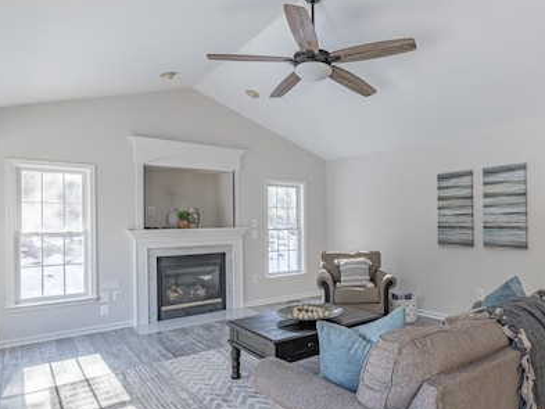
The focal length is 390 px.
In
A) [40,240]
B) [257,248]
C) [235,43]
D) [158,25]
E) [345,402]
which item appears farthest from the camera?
[257,248]

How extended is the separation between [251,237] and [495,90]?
404 centimetres

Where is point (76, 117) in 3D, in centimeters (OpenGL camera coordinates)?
(-231, 104, -520)

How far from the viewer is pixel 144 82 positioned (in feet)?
16.7

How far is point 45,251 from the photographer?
506cm

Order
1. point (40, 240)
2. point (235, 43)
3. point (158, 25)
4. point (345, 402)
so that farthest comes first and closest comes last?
point (40, 240) → point (235, 43) → point (158, 25) → point (345, 402)

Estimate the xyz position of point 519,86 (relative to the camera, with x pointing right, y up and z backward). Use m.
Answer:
(2.45, 1.17, -3.68)

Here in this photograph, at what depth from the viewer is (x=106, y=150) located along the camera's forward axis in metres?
5.36

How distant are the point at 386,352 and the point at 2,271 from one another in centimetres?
479

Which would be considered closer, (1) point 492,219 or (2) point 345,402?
(2) point 345,402

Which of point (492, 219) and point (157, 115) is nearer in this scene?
point (492, 219)

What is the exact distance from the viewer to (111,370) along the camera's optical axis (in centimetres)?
379

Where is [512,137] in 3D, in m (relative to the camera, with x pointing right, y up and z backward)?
(2.75, 0.76, -4.24)

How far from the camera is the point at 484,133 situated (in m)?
4.53

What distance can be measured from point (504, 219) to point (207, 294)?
13.8ft

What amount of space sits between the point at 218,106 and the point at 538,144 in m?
4.39

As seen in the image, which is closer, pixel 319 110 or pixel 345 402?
pixel 345 402

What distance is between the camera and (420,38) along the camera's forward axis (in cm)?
351

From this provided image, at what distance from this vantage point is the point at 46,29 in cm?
314

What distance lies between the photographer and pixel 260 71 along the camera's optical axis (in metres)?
4.85

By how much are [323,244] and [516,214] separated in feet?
11.7

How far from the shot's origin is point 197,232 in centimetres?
585

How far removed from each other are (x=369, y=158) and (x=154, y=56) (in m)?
3.50
